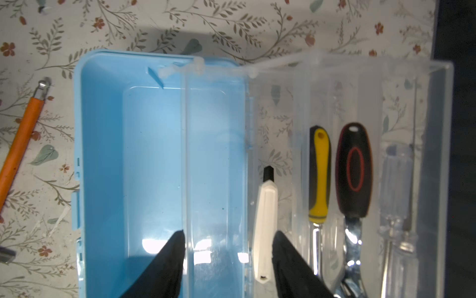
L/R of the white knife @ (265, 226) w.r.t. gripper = right
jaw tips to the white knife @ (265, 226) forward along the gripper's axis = 0.05 meters
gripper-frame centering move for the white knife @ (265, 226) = right: 0.04 meters; down: 0.05 meters
